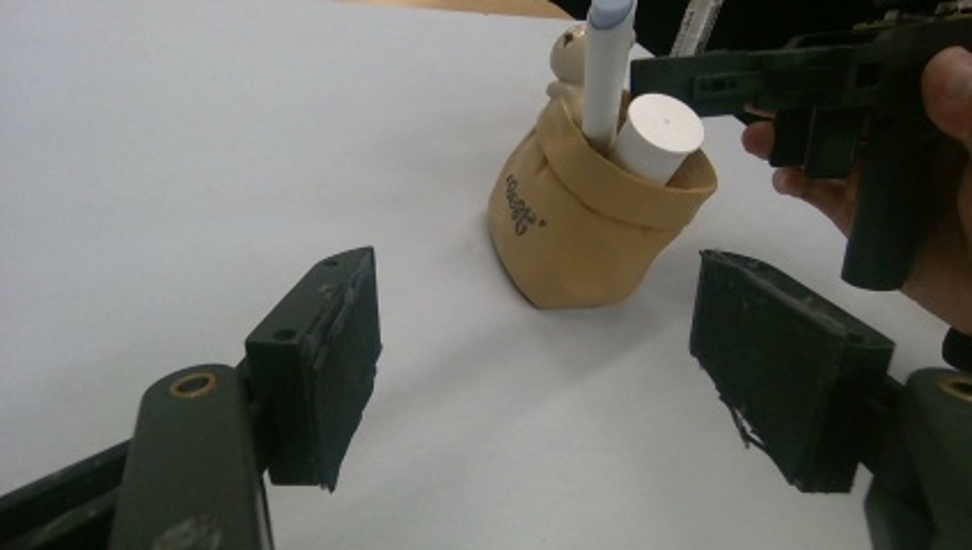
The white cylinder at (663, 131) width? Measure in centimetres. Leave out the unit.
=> 2.4
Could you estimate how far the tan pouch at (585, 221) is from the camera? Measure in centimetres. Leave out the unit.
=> 18.9
